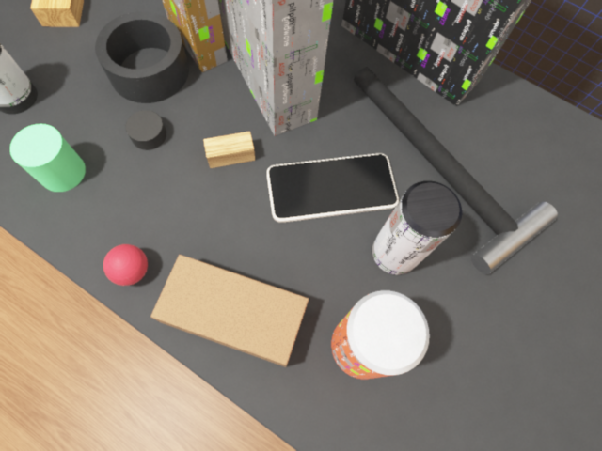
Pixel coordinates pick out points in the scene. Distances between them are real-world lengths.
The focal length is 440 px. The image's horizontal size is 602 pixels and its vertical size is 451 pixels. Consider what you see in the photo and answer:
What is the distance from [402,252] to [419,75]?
282 mm

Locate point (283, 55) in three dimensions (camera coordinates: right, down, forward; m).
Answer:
(-0.017, -0.163, 0.422)

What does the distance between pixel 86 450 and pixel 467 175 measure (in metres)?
1.18

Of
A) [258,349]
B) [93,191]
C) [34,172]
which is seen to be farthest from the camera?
[93,191]

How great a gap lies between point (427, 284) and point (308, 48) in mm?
280

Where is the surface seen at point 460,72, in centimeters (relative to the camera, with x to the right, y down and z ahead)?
(19.3, -18.5, 53.0)

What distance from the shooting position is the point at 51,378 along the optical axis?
1.20 metres

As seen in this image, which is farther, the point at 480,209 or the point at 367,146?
the point at 367,146

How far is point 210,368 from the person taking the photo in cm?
44.5

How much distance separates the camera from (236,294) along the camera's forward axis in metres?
0.43

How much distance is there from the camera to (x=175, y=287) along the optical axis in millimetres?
433

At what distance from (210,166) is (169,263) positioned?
0.407 feet

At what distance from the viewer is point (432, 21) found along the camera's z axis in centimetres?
50.5

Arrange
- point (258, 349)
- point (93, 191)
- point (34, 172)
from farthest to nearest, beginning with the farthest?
point (93, 191) > point (34, 172) > point (258, 349)

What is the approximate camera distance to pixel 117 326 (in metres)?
1.26

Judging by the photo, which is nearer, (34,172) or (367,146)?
(34,172)

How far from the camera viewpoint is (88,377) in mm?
1207

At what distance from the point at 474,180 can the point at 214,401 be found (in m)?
0.98

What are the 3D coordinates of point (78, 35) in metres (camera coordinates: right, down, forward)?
(-0.298, -0.255, 0.588)

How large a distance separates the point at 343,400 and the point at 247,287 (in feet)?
0.49

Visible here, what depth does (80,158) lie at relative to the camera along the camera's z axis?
0.51 m

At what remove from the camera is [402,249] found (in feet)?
1.36
